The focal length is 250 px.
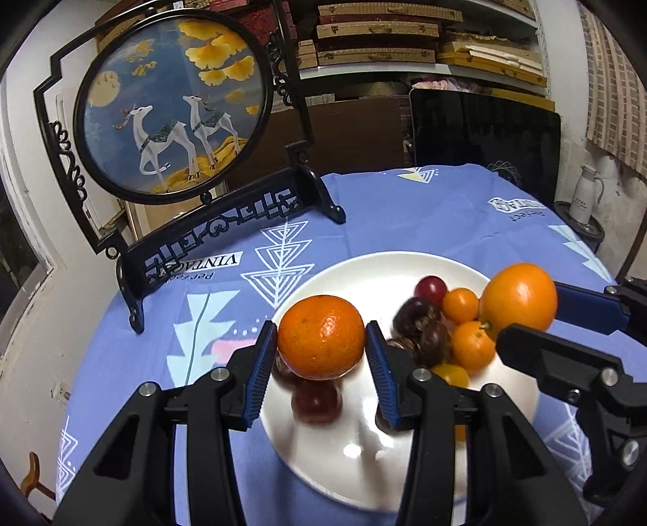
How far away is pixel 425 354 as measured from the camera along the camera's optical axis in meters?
0.176

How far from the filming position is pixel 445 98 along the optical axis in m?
0.765

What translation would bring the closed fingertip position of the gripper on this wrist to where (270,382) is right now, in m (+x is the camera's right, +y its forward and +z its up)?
(-0.041, 0.058, -0.063)

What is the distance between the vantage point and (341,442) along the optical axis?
0.160 m

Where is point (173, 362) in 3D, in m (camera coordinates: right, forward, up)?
(-0.178, 0.247, -0.117)

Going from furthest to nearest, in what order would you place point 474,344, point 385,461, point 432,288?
point 432,288 → point 474,344 → point 385,461

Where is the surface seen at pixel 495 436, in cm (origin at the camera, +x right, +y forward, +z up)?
(4.8, 4.3, -4.7)

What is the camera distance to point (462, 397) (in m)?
0.066

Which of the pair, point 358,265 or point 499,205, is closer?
point 358,265

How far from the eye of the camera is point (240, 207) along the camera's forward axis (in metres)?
0.381

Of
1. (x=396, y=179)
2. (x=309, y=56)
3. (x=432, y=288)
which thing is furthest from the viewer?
(x=309, y=56)

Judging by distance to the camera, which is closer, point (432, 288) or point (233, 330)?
point (432, 288)

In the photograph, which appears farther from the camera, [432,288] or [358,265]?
[358,265]

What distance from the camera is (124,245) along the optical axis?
0.295 m

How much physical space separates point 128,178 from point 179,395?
335 millimetres

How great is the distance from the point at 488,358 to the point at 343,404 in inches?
5.05

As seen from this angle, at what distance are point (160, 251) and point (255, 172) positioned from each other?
0.836 m

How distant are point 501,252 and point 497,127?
973 mm

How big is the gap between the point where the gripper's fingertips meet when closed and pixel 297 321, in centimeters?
2.1

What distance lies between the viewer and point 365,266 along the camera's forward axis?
0.903 feet

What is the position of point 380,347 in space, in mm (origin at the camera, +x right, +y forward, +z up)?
(25, 96, -33)

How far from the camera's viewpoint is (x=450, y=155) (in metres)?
0.926

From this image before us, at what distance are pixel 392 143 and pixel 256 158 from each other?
24.10 inches

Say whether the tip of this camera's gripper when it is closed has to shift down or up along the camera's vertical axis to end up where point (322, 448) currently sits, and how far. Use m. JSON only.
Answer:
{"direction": "down", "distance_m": 0.107}

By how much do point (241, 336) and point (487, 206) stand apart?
44.1 centimetres

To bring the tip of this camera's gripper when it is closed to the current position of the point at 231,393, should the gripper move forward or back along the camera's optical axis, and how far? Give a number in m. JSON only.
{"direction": "back", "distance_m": 0.059}

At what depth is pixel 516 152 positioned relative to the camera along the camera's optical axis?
2.755 ft
